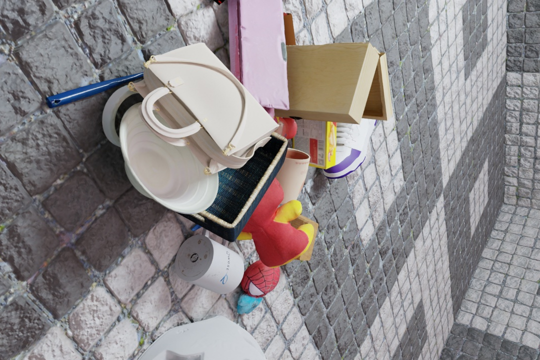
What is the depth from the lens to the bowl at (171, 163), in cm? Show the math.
Edge pixels: (120, 123), (210, 206)
True size across the line of sight ~ 17.6 cm
Size in the image = sqrt((210 - 120)**2 + (206 - 123)**2) = 122 px
Focal length ~ 460 px
Distance from the camera = focal length * true size / size in the image = 460 * 17.6 / 122 = 66.4 cm
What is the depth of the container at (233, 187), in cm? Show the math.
Edge pixels: (274, 132), (211, 232)
True size across the line of sight ~ 19.6 cm
Size in the image = sqrt((274 - 211)**2 + (232 - 132)**2) = 118 px
Distance from the camera = focal length * true size / size in the image = 460 * 19.6 / 118 = 76.4 cm
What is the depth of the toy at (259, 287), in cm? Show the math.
Edge pixels: (260, 260), (239, 314)
True size across the line of sight ~ 12.3 cm
Size in the image = sqrt((260 - 239)**2 + (314 - 260)**2) = 58 px
Distance from the camera = focal length * true size / size in the image = 460 * 12.3 / 58 = 97.6 cm
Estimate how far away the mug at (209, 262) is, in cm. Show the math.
Edge pixels: (181, 244), (238, 285)
True size across the line of sight ~ 12.7 cm
Size in the image = sqrt((238 - 181)**2 + (285 - 244)**2) = 70 px
Distance from the camera = focal length * true size / size in the image = 460 * 12.7 / 70 = 83.5 cm
